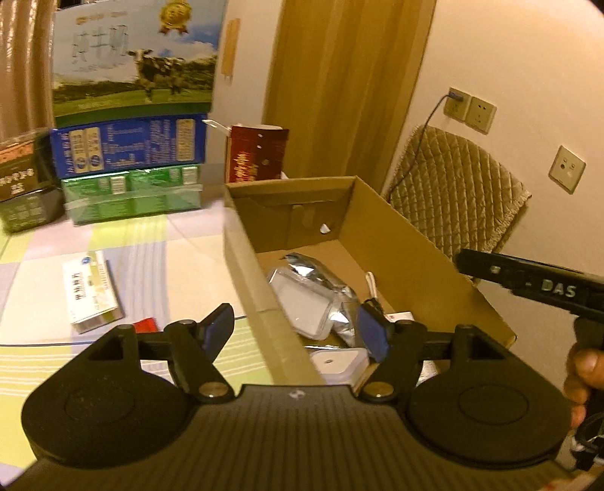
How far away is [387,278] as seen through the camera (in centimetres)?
40.9

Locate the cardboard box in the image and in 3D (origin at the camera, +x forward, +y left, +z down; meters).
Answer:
(412, 242), at (0.353, -0.152, 0.002)

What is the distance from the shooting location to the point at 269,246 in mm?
447

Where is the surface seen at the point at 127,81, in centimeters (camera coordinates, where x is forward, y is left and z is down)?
(31.5, 25.3, -23.7)

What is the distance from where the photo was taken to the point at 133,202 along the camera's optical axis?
44.0cm

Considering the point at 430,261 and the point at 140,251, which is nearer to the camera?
the point at 430,261

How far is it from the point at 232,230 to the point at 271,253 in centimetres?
12.7

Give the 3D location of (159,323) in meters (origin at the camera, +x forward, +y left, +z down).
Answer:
(0.319, 0.175, 0.105)

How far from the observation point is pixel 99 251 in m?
0.35

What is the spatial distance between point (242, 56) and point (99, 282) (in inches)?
30.55

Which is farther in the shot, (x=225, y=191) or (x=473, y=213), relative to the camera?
(x=473, y=213)

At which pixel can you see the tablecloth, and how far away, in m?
[170,246], 0.429 m

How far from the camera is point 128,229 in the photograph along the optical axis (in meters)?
0.44

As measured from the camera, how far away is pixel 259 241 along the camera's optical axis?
0.43m

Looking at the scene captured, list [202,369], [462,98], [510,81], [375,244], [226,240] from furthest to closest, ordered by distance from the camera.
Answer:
[462,98] > [510,81] > [375,244] > [226,240] > [202,369]

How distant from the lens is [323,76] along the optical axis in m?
0.65

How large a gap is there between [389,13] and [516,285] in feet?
2.67

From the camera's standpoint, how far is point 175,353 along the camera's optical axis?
3.00 inches

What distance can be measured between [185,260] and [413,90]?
0.86 metres
